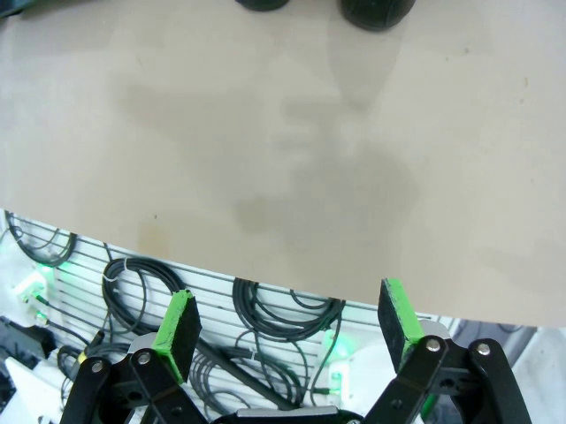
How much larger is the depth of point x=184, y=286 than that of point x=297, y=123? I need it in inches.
roughly 9.5 in
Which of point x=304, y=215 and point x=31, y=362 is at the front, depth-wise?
point x=304, y=215
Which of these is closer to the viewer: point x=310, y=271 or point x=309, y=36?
point x=309, y=36
